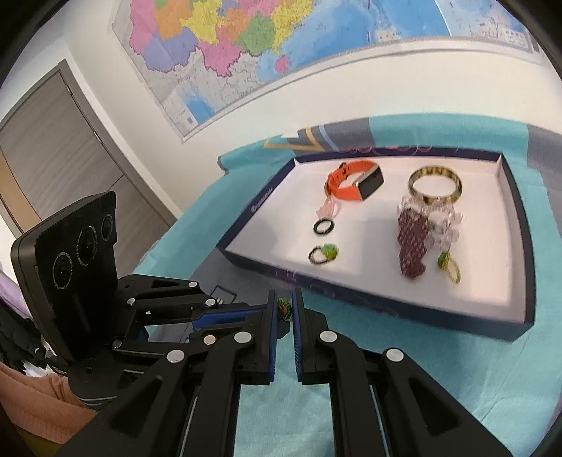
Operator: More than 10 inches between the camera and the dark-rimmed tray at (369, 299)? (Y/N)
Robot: N
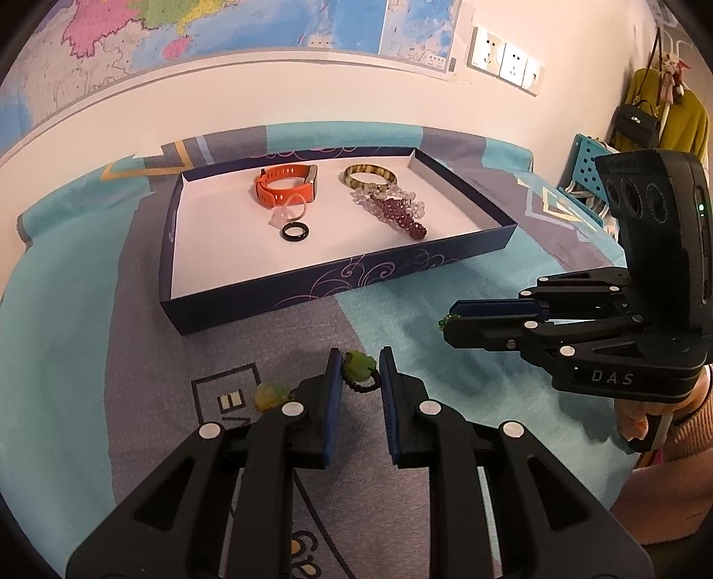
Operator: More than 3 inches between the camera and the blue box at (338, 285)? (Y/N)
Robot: Y
